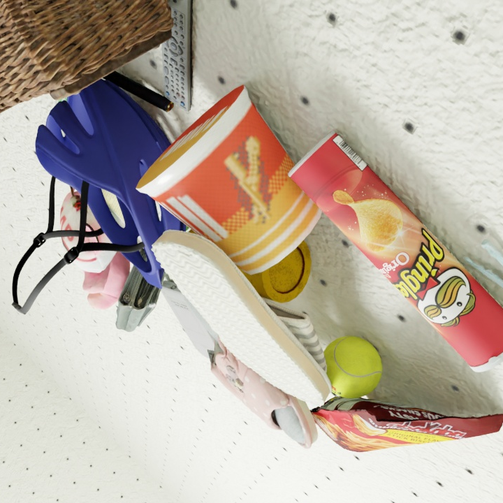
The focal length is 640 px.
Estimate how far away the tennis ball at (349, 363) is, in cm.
67.9
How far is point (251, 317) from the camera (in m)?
0.576
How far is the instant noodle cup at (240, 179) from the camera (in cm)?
55.7
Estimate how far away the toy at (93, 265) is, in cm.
93.9
